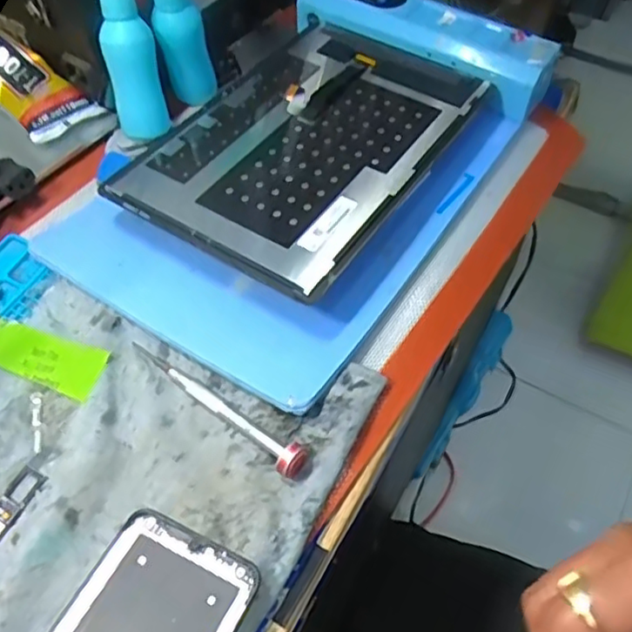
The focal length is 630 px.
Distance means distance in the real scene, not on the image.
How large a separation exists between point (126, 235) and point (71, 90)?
139 millimetres

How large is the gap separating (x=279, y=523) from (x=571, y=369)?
109.9 centimetres

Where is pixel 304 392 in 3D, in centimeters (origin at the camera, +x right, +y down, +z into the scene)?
(-0.6, 4.1, 33.7)

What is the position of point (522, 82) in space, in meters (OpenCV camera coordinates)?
(0.153, -0.173, 0.461)

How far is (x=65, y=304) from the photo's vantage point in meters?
0.384

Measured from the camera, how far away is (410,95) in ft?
1.483

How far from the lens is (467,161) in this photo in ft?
1.468

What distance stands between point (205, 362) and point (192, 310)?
0.038 meters

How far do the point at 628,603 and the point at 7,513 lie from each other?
28.6 centimetres

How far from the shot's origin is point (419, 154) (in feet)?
1.374

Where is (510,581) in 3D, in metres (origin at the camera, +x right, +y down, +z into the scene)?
(0.169, 0.232, 0.543)

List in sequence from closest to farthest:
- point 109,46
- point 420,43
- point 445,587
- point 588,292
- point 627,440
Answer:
point 109,46 < point 420,43 < point 445,587 < point 627,440 < point 588,292

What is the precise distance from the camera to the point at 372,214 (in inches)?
15.17

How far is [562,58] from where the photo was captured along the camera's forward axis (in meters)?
1.926

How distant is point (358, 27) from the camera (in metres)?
0.502

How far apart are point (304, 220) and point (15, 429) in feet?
0.647

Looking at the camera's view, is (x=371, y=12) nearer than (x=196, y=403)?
No

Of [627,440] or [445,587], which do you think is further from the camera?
[627,440]

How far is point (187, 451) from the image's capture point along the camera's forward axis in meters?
0.331

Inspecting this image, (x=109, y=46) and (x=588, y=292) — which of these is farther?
(x=588, y=292)

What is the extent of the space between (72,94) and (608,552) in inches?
17.69

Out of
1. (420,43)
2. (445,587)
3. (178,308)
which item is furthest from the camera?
(445,587)

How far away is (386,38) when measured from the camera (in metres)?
0.493
